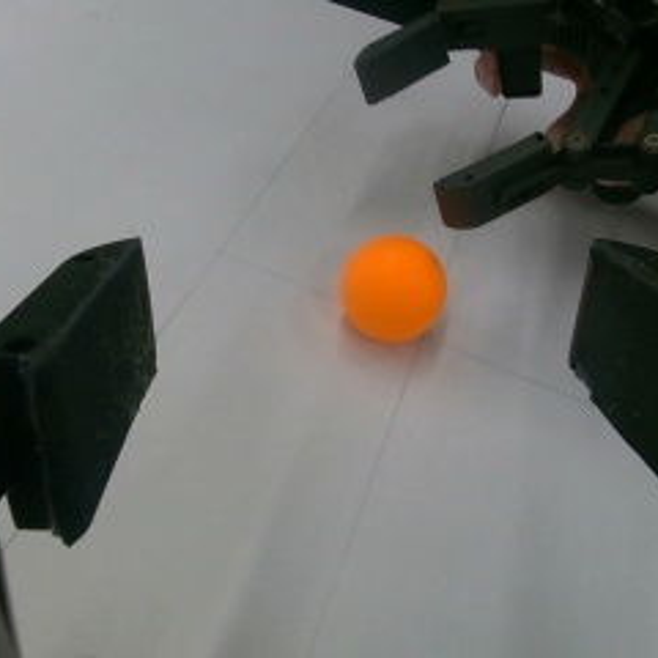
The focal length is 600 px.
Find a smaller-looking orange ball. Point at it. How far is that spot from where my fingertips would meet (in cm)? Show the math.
Where the fingertips would meet: at (351, 303), depth ≈ 10.8 cm
Smaller-looking orange ball: at (393, 272), depth ≈ 21.1 cm
Ahead = object depth − fingertip depth = 21.1 − 10.8 = 10.3 cm
Right of the fingertips ≈ 1.9 cm
Down from the fingertips ≈ -1.6 cm
Total distance = √(ahead² + right² + down²) = √(10.3² + 1.9² + (-1.6)²) = 10.6 cm
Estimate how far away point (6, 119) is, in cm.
27.9
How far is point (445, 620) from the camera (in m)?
0.18
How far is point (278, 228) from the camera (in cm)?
26.7
